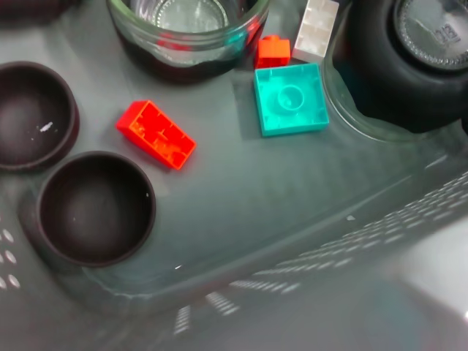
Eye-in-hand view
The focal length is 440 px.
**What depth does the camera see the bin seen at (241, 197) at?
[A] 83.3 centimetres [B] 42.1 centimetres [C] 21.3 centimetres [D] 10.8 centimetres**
[C]

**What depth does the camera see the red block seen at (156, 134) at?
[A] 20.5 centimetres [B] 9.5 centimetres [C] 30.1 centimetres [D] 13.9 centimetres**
[A]

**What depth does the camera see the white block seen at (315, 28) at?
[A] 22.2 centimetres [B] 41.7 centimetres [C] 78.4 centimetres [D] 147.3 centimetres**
[A]

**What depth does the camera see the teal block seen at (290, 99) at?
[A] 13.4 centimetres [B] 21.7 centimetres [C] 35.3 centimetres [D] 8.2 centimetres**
[B]

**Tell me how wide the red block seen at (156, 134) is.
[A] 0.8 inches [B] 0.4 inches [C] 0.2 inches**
[A]

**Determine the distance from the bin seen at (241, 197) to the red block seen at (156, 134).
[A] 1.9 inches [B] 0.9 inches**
[A]

